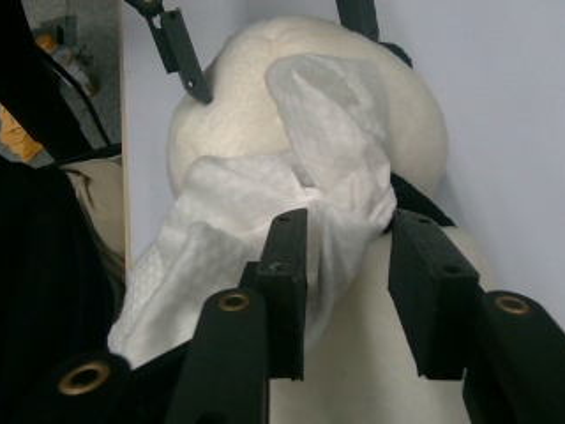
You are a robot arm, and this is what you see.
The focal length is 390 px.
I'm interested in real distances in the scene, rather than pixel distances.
Let me check the distance from the point at (475, 195) to the point at (459, 182).

0.013 m.

Let me check the distance from the point at (320, 200) to the point at (7, 133).

1.318 m.

Let me check the distance from the point at (170, 325) to the point at (226, 59).

0.121 m.

Does the point at (320, 200) or the point at (226, 59) sit farther from the camera?

The point at (226, 59).

closest to cam between the point at (170, 325) and the point at (108, 39)?

The point at (170, 325).

Between the point at (7, 133) and the point at (459, 182), which is at greater depth?

The point at (7, 133).

Compute the depth of the point at (475, 195) in camera coordinates.

0.244 m.

